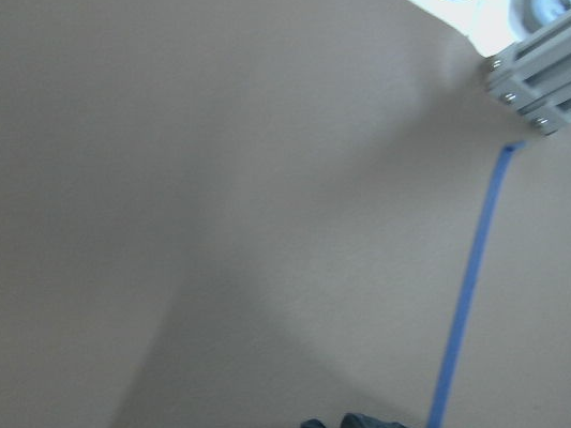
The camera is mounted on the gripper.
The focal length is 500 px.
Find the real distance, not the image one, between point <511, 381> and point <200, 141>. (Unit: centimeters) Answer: 23.6 centimeters
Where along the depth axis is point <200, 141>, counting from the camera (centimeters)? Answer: 26.2 centimeters
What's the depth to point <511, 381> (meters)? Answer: 0.302 meters
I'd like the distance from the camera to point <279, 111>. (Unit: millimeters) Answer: 284 millimeters
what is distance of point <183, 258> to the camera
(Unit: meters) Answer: 0.243 meters
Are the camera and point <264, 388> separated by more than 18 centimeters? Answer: yep
